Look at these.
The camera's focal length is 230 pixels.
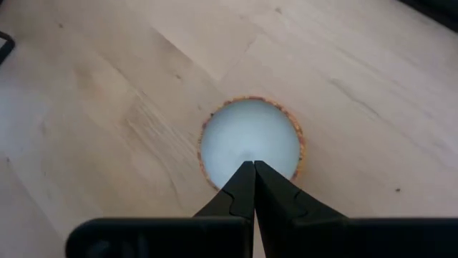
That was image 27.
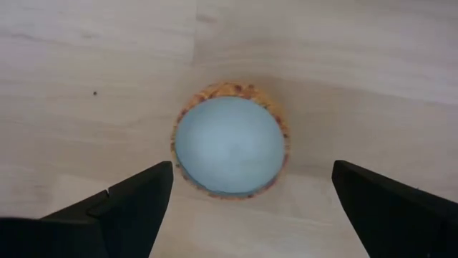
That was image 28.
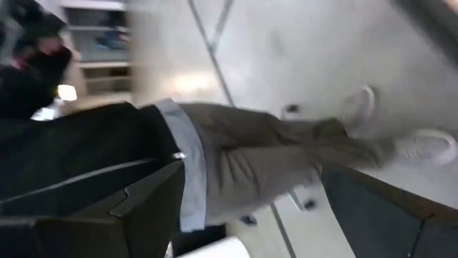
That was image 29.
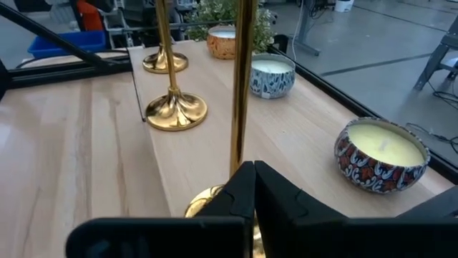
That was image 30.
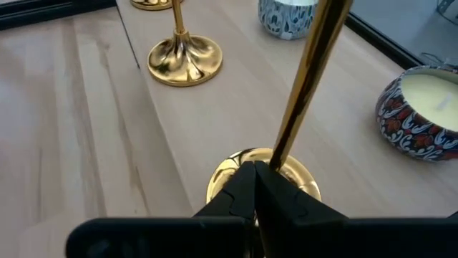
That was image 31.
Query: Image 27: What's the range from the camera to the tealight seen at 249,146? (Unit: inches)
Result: 5.0 inches.
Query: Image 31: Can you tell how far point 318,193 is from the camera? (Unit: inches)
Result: 5.6 inches.
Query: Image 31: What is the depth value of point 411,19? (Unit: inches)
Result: 83.4 inches.
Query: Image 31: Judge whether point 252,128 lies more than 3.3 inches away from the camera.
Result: Yes.
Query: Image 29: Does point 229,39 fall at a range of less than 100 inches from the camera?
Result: Yes.
